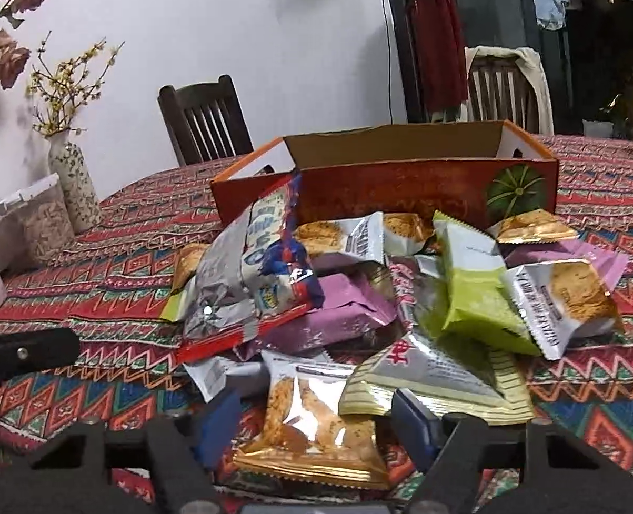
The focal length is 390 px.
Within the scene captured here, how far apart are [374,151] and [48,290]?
48.7 centimetres

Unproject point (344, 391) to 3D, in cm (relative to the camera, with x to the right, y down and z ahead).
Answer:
(1.2, 5.9, 16.4)

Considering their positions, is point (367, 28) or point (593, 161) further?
point (367, 28)

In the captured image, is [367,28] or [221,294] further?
[367,28]

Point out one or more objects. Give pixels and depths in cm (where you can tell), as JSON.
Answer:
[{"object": "silver-and-gold striped packet", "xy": [431, 377], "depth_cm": 17.0}, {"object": "clear-fronted gold-edged crisp-snack packet", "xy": [313, 432]}, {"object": "open orange cardboard box", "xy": [384, 182], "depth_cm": 33.8}]

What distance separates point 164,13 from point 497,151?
3.516 ft

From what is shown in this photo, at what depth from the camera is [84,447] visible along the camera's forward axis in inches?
2.59

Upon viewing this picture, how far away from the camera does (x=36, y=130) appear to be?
1.891 ft

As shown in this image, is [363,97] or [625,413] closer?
[625,413]

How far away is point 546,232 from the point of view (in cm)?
25.5

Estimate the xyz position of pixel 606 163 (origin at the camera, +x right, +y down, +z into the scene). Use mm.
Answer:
(472, -170, 501)

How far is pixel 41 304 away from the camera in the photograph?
1.262ft

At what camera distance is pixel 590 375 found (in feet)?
0.550

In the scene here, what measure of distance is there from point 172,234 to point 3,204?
298 millimetres

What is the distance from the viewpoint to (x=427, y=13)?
4.491ft

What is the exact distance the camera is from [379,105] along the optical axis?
1.984 meters

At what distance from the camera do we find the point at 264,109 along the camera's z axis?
1.688 metres

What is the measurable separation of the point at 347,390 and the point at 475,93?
1739 millimetres
